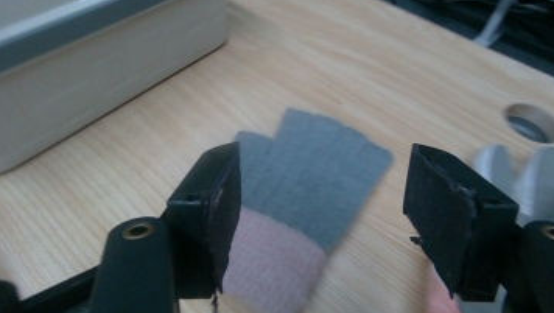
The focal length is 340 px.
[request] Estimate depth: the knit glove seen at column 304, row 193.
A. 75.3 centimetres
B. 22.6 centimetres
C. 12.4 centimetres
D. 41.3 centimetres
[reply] B
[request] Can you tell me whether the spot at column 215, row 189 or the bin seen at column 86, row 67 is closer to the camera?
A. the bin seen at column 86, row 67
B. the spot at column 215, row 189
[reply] B
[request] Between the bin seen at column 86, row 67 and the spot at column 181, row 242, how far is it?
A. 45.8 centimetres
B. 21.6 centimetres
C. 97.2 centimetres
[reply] B
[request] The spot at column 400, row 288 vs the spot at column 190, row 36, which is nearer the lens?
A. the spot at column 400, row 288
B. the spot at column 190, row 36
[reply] A
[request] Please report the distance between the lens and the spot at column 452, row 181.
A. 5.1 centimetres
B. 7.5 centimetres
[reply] B
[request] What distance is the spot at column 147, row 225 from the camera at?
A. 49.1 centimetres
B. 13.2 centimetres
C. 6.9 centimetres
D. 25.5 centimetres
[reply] C
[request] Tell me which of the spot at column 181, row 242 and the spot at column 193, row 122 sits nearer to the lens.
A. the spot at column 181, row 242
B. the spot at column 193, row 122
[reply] A
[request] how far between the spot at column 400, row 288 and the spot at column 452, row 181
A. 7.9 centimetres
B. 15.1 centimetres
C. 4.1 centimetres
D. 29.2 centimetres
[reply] B
